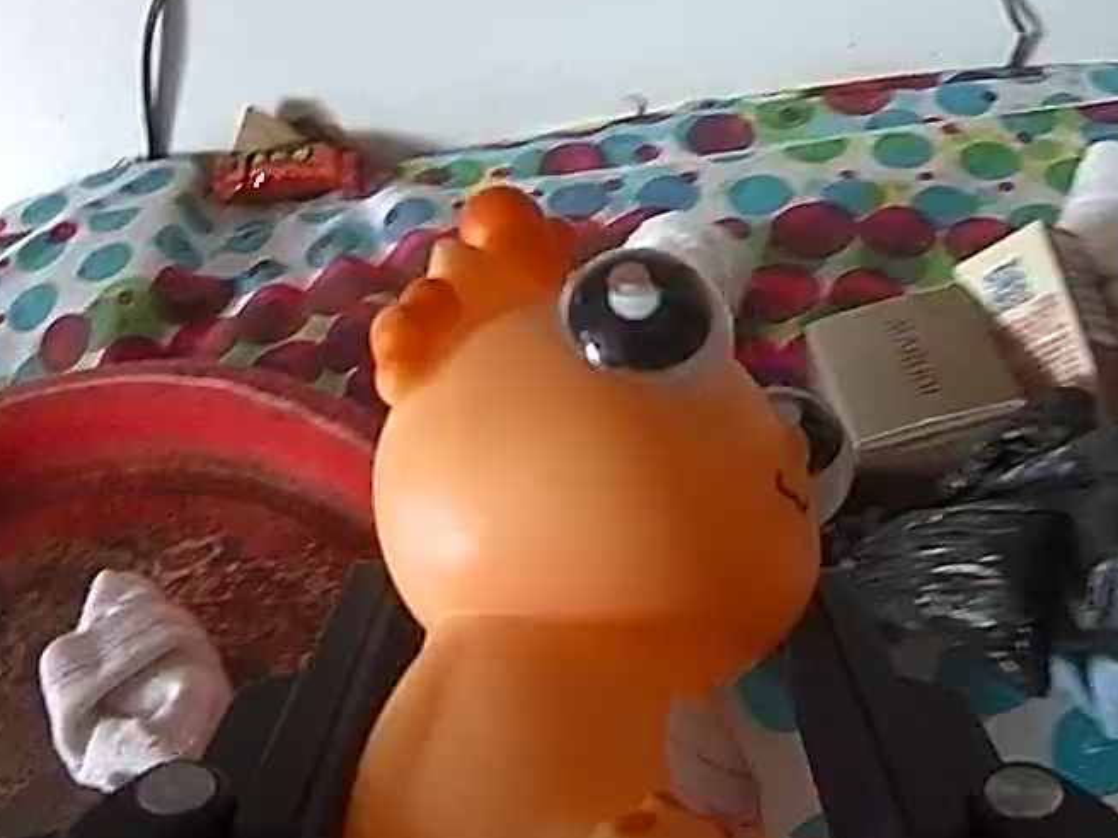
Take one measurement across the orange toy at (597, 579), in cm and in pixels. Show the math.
Physical span ≈ 3.9 cm
Opposite edges: (388, 564), (809, 595)
Span in pixels = √((809 − 388)² + (595 − 564)²) = 422 px
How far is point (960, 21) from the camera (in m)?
0.407
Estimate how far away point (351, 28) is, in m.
0.422
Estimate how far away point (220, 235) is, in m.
0.431
